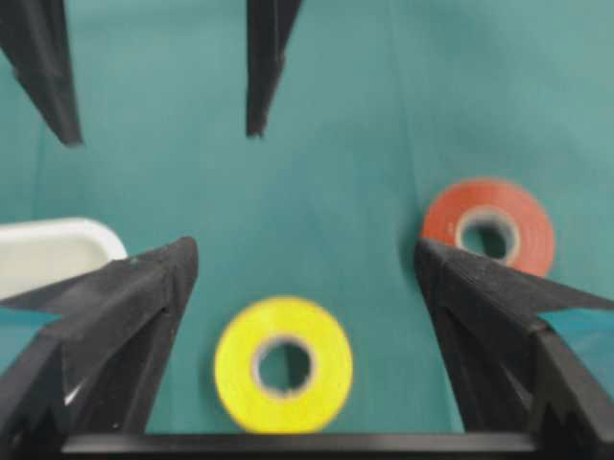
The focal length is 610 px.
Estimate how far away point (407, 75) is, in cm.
41.3
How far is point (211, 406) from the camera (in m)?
0.348
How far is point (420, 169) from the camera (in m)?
0.389
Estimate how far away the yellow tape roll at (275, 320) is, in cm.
33.6
